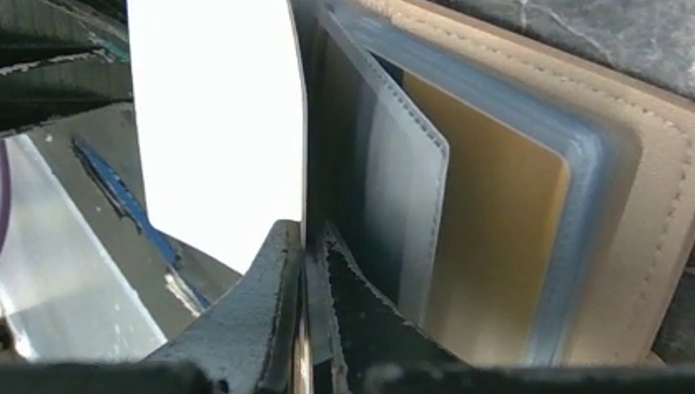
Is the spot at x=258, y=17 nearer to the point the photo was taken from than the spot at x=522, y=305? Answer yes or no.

No

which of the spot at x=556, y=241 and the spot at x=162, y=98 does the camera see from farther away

The spot at x=162, y=98

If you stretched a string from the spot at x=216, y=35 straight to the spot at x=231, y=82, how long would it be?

1.2 centimetres

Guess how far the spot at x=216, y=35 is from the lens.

17.3 centimetres

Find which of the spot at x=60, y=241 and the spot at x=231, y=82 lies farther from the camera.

The spot at x=60, y=241

